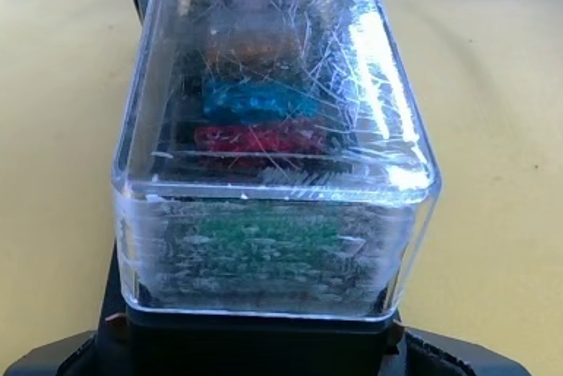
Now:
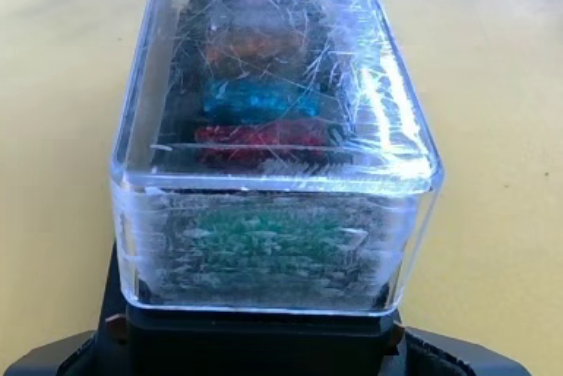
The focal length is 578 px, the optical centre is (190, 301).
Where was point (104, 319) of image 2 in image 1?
on the gripper
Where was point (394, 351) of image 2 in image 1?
on the gripper
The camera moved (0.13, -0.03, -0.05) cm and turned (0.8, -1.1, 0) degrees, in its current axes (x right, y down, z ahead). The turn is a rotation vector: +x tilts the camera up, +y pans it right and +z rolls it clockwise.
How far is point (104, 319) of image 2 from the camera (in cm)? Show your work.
Match in image 1: it moves with the camera, so can't triangulate
Estimated depth ≈ 9.4 cm
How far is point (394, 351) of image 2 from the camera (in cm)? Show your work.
Match in image 1: it moves with the camera, so can't triangulate
Estimated depth ≈ 9.0 cm
